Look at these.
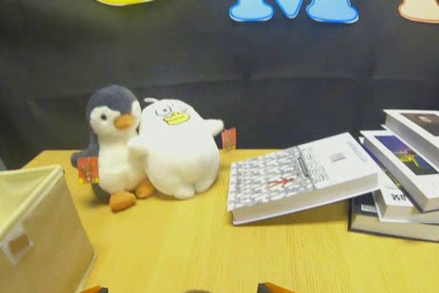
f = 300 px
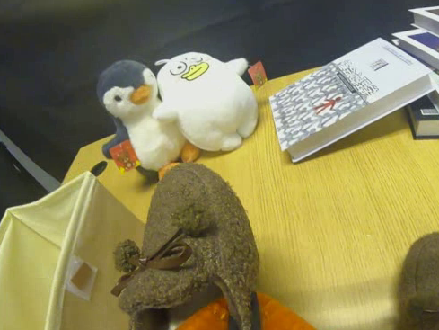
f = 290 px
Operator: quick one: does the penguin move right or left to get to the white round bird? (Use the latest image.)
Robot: right
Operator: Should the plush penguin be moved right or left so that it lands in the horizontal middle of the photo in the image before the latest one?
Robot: right
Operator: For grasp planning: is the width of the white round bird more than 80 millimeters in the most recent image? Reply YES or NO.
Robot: YES.
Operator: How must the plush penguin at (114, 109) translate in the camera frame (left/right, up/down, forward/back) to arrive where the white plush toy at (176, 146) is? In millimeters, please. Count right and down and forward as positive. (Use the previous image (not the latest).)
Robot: (105, 72, 18)
